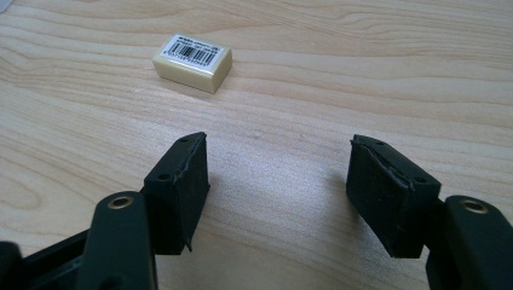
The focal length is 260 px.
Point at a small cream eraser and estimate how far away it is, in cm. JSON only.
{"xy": [191, 59], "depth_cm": 12.4}
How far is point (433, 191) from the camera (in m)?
0.063
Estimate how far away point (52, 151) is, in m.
0.114
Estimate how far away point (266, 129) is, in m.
0.121
